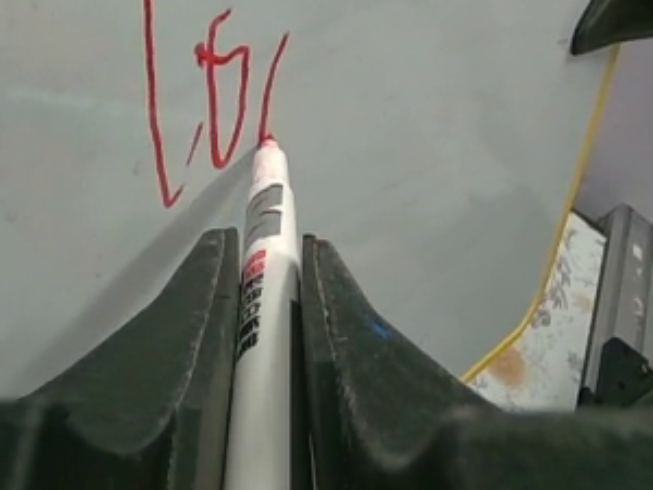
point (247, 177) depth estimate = 0.21 metres
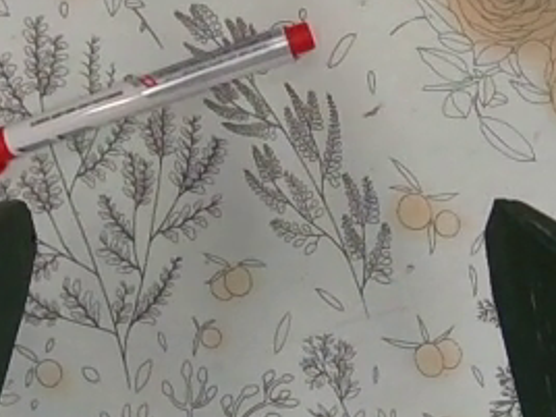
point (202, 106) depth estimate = 0.26 metres
